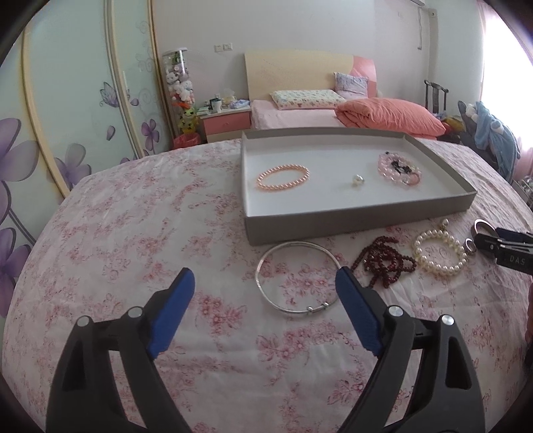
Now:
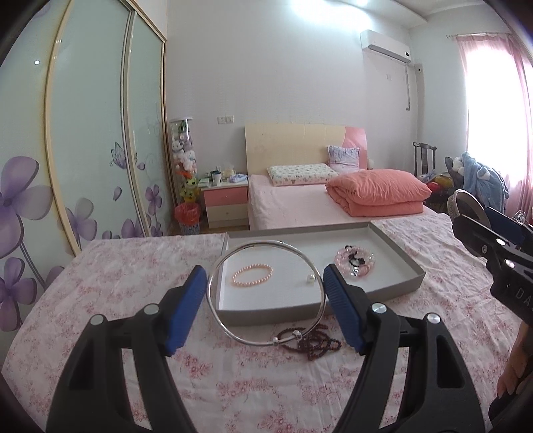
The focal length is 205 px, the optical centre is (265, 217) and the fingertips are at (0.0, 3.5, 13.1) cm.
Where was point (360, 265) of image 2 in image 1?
[407, 173]
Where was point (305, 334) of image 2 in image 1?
[371, 250]
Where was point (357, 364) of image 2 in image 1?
[436, 291]
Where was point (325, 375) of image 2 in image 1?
[406, 307]
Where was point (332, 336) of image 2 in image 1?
[402, 252]
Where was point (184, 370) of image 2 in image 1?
[201, 322]
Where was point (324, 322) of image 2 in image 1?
[389, 235]
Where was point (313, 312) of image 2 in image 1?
[371, 216]
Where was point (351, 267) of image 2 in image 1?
[399, 173]
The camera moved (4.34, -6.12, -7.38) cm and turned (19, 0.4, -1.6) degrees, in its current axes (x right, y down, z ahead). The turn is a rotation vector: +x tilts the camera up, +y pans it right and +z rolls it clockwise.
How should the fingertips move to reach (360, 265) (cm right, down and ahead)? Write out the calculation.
In image 1: (407, 173)
Lens distortion: too large to triangulate
Depth: about 32.9 cm
Right of the camera: about 16.8 cm
Down from the camera: about 8.6 cm
From the fingertips = (right, down, depth) - fingertips = (16.8, 8.6, 32.9) - (0.0, 3.5, 13.1) = (16.8, 5.1, 19.8) cm
Is that point where the fingertips would close? no
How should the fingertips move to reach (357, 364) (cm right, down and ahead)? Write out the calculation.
In image 1: (436, 291)
Lens distortion: too large to triangulate
Depth: about 17.2 cm
Right of the camera: about 10.6 cm
Down from the camera: about 17.0 cm
From the fingertips = (right, down, depth) - fingertips = (10.6, 17.0, 17.2) - (0.0, 3.5, 13.1) = (10.6, 13.5, 4.1) cm
Is that point where the fingertips would close? no
